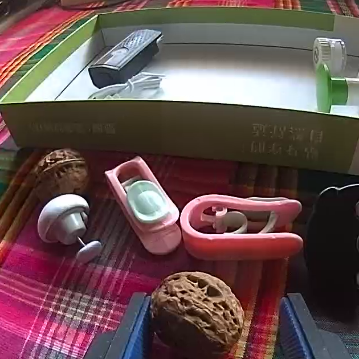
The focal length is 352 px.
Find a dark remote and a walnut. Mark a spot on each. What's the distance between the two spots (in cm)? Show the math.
Dark remote: at (125, 57), depth ≈ 22.1 cm
Walnut: at (197, 317), depth ≈ 10.4 cm
Gap in the image plane ≈ 15.1 cm
Depth gap = 22.1 - 10.4 = 11.7 cm
Total distance = sqrt(gap in the image plane^2 + depth gap^2) = sqrt(15.1^2 + 11.7^2) = 19.1 cm
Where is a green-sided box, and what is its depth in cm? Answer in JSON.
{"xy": [216, 129], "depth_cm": 16.3}
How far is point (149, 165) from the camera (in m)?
0.18
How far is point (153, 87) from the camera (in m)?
0.23
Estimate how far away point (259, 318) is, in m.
0.13
